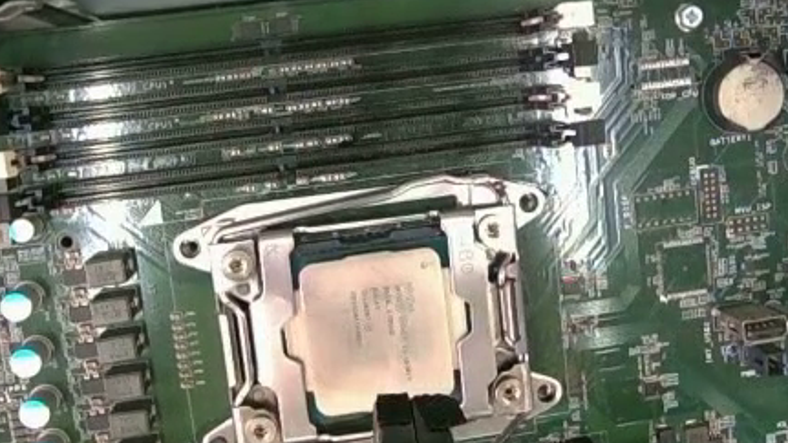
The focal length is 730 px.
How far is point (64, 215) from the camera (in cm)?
19.2
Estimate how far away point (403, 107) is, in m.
0.198
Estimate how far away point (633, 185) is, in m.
0.208
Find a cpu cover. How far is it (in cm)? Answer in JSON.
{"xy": [490, 308], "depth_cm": 20.0}
